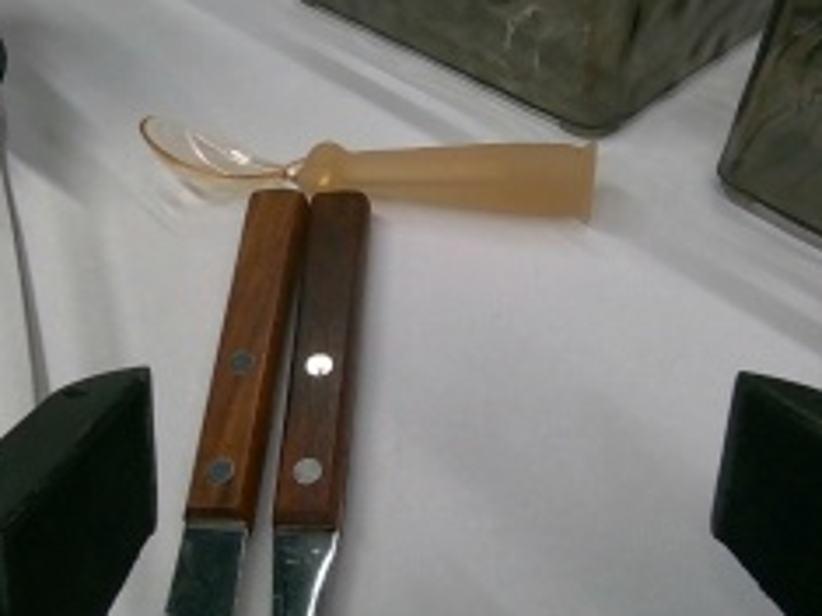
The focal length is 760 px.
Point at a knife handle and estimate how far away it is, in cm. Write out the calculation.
Position in the image: (260, 302)
Opposite edges: (217, 350), (279, 362)
Size in the image = √((279 - 217)² + (362 - 350)²) = 63 px
True size ≈ 1.5 cm
Distance from the camera = focal length · true size / size in the image = 760 · 1.5 / 63 = 18.1 cm
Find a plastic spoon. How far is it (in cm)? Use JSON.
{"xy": [487, 176], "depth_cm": 19.9}
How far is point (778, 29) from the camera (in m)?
0.169
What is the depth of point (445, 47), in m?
0.248
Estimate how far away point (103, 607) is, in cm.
8.5
